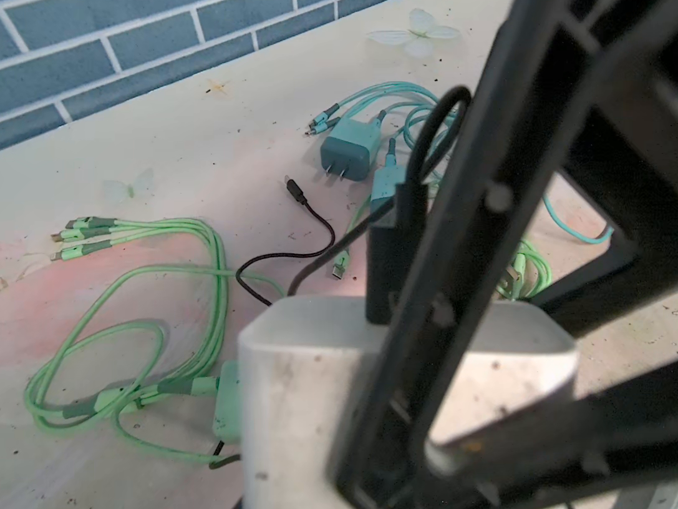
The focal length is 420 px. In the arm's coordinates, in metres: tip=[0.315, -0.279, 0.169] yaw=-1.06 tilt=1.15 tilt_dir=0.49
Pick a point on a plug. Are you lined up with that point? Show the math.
Plug: pixel (294, 425)
Going straight down, the gripper lands at: (393, 494)
Offset right in the picture ≈ -0.017 m
Offset up in the picture ≈ 0.000 m
Picture right, in the arm's axes = (cos(yaw), sin(yaw)) = (cos(-1.06), sin(-1.06)) = (0.489, -0.872)
Picture up, in the arm's axes = (-sin(yaw), cos(yaw)) = (0.872, 0.489)
Move = offset right · picture right + offset up · picture up = -0.017 · (0.489, -0.872) + 0.000 · (0.872, 0.489) = (-0.008, 0.015) m
Target = tip + move = (0.315, -0.279) + (-0.008, 0.015) = (0.307, -0.264) m
Length of the move = √((-0.008)² + 0.015²) = 0.017 m
Lined up (within 0.02 m)? 0.017 < 0.02, so yes
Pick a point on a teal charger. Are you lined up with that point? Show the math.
Teal charger: pixel (345, 152)
Going straight down, the gripper lands at: (393, 494)
Offset right in the picture ≈ -0.033 m
Offset up in the picture ≈ 0.268 m
Picture right, in the arm's axes = (cos(yaw), sin(yaw)) = (cos(-1.06), sin(-1.06)) = (0.489, -0.872)
Picture up, in the arm's axes = (-sin(yaw), cos(yaw)) = (0.872, 0.489)
Move = offset right · picture right + offset up · picture up = -0.033 · (0.489, -0.872) + 0.268 · (0.872, 0.489) = (0.218, 0.160) m
Target = tip + move = (0.315, -0.279) + (0.218, 0.160) = (0.533, -0.119) m
Length of the move = √(0.218² + 0.160²) = 0.270 m
Lined up (within 0.02 m)? 0.270 ≥ 0.02, so no
